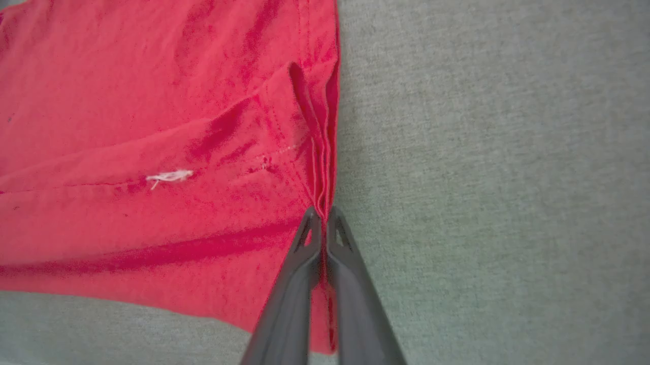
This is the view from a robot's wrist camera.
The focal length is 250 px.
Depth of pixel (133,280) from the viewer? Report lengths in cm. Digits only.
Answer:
13.1
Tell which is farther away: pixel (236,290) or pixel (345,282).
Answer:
pixel (236,290)
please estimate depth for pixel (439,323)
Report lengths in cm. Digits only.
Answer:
11.0
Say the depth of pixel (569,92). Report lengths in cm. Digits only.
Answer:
9.8
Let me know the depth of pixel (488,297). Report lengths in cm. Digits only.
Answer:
10.6
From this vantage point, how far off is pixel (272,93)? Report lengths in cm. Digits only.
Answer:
10.9
